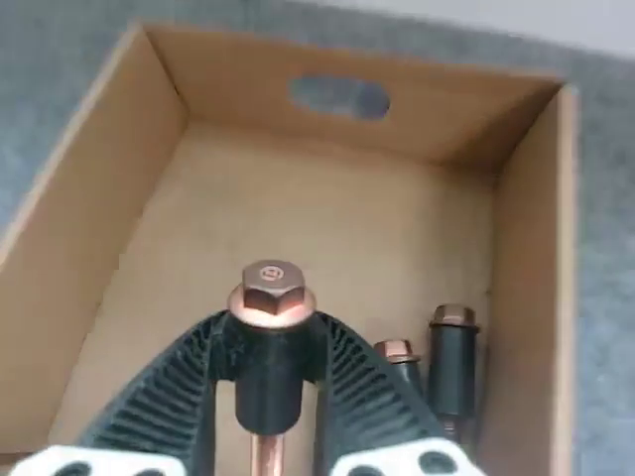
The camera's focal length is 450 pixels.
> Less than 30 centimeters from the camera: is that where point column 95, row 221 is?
yes
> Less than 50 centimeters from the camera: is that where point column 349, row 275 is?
yes
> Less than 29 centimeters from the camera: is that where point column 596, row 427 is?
yes
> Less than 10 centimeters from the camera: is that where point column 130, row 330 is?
no
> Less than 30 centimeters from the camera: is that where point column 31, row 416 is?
yes
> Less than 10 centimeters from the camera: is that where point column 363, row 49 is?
no
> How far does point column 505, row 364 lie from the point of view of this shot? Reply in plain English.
About 18.0 centimeters.
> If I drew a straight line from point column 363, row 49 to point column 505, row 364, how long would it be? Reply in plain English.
It's about 21.1 centimeters.
